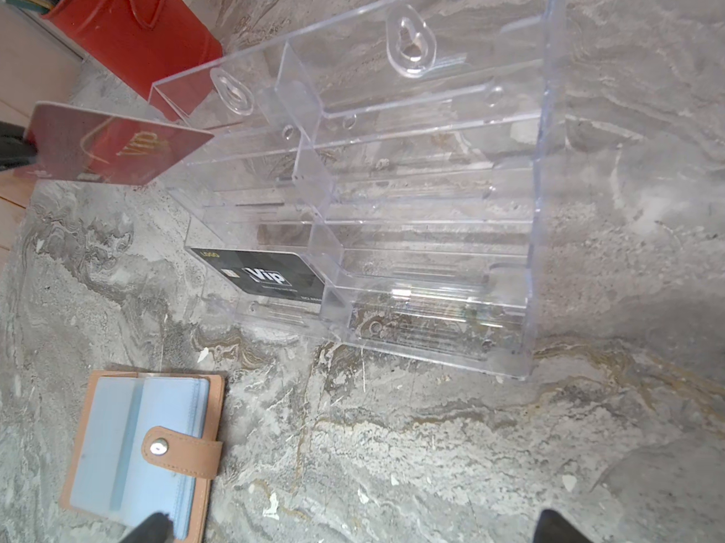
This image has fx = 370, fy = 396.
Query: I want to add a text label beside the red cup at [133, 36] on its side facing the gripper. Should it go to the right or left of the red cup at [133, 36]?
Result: right
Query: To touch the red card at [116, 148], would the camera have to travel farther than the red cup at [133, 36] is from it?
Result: no
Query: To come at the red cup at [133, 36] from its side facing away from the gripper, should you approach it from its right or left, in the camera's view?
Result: left
